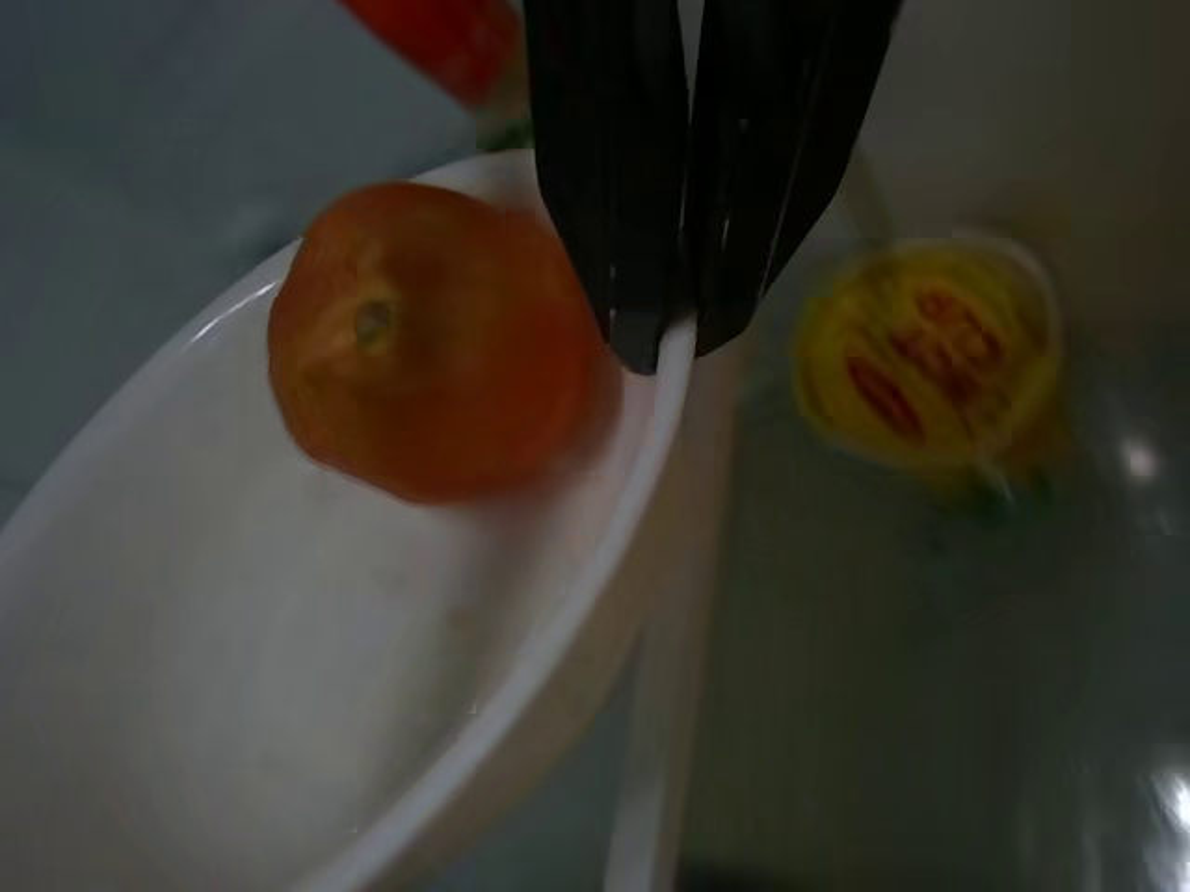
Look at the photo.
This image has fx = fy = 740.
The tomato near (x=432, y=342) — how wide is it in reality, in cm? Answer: 5.8 cm
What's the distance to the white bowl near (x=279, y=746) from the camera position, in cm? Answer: 15.1 cm
